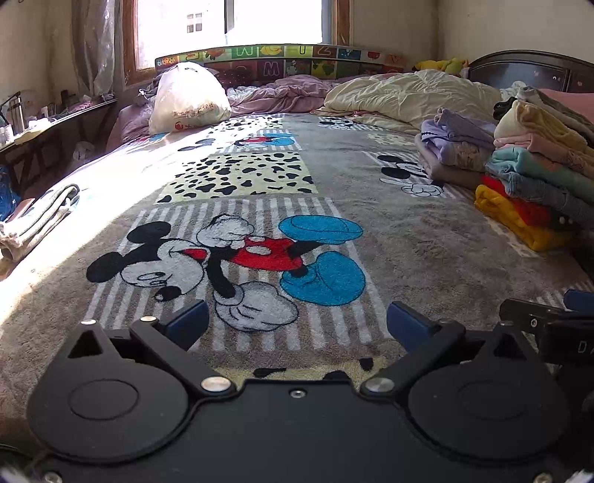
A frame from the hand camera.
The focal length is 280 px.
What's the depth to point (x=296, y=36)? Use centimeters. 147.2
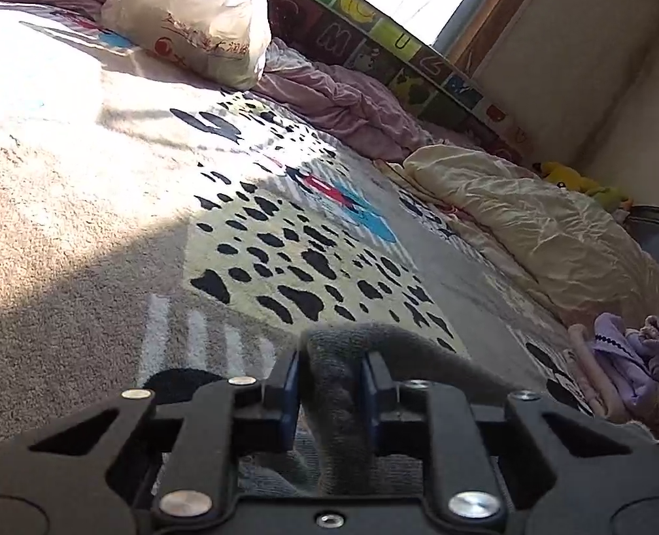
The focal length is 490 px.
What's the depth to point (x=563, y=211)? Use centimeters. 110.8
